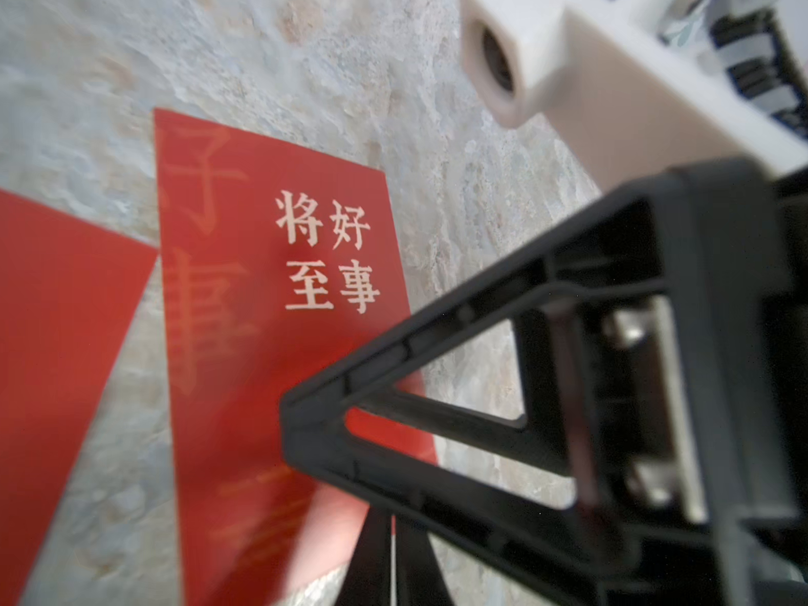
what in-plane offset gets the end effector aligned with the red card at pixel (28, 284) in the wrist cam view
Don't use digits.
Left by nine centimetres; up by six centimetres.
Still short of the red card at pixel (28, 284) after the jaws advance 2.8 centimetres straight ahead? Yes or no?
No.
